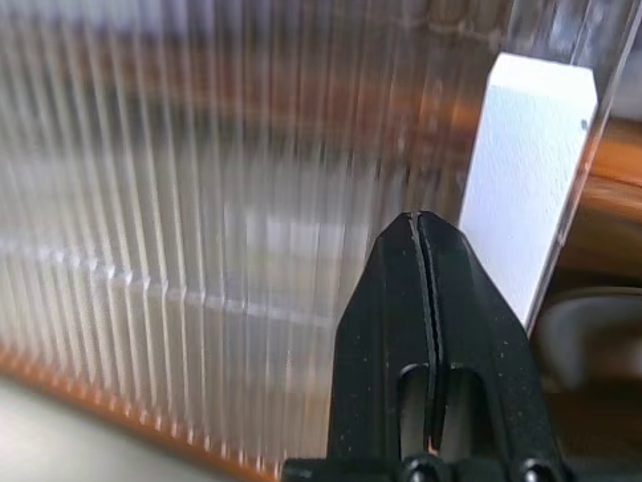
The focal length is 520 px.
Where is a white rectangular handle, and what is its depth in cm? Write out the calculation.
Location: (523, 181)
Endpoints: (468, 173), (566, 200)
Span in the image = √((566 - 468)² + (200 - 173)²) = 102 px
Real span ≈ 2.0 cm
Depth = focal length × real span / span in the image = 520 × 2.0 / 102 = 10.2 cm
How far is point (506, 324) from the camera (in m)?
0.075
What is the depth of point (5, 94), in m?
0.231
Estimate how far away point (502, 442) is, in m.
0.061
